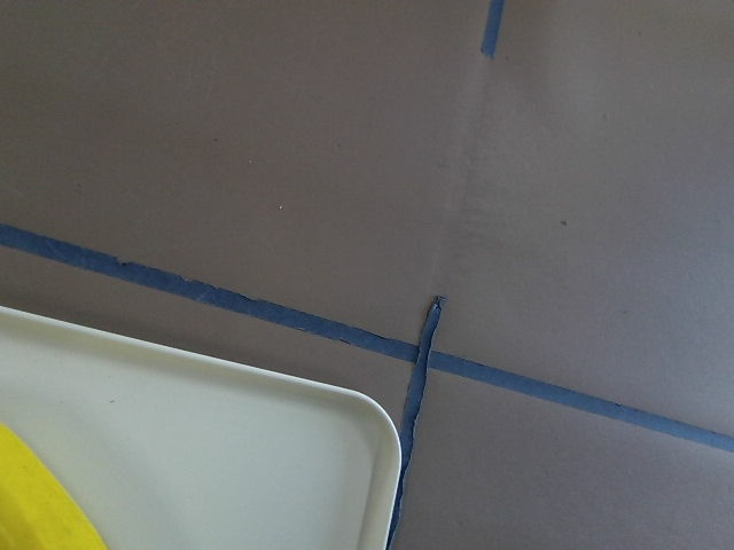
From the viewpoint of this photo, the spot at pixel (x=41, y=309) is 247 mm away.
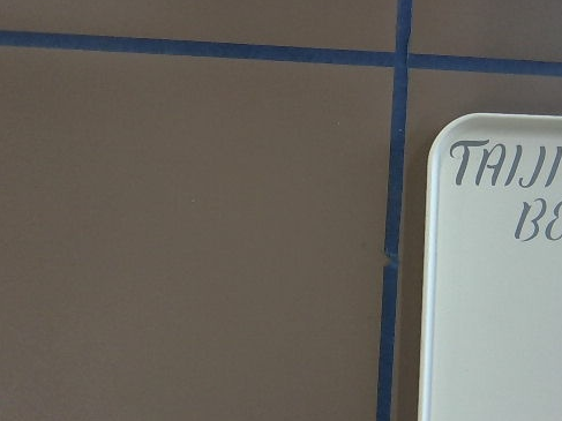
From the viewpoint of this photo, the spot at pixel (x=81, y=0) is 356 mm away.
